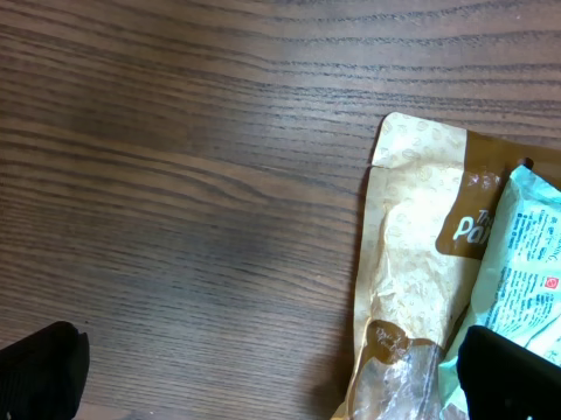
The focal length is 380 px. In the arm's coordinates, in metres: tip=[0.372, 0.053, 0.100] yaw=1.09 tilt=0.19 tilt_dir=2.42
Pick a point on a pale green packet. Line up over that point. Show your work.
Pale green packet: at (554, 292)
Spot straight below the gripper: (251, 220)
Gap right in the picture ≈ 0.140 m
Gap up in the picture ≈ -0.024 m
Picture right, in the arm's axes = (cos(yaw), sin(yaw)) = (cos(1.09), sin(1.09)) = (0.462, 0.887)
Picture up, in the arm's axes = (-sin(yaw), cos(yaw)) = (-0.887, 0.462)
Move = gap right · picture right + gap up · picture up = 0.140 · (0.462, 0.887) + (-0.024) · (-0.887, 0.462) = (0.086, 0.113) m
New position = tip + move = (0.372, 0.053) + (0.086, 0.113) = (0.458, 0.166) m
Distance to move = √(0.086² + 0.113²) = 0.142 m
Lined up before the move (within 0.02 m)? 0.142 ≥ 0.02, so no
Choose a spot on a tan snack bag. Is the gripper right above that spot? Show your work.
Tan snack bag: at (442, 168)
Spot straight below the gripper: (251, 220)
Gap right in the picture ≈ 0.093 m
Gap up in the picture ≈ 0.029 m
Picture right, in the arm's axes = (cos(yaw), sin(yaw)) = (cos(1.09), sin(1.09)) = (0.462, 0.887)
Picture up, in the arm's axes = (-sin(yaw), cos(yaw)) = (-0.887, 0.462)
Move = gap right · picture right + gap up · picture up = 0.093 · (0.462, 0.887) + 0.029 · (-0.887, 0.462) = (0.017, 0.096) m
New position = tip + move = (0.372, 0.053) + (0.017, 0.096) = (0.389, 0.149) m
Distance to move = √(0.017² + 0.096²) = 0.097 m
Lined up (within 0.02 m)? 0.097 ≥ 0.02, so no
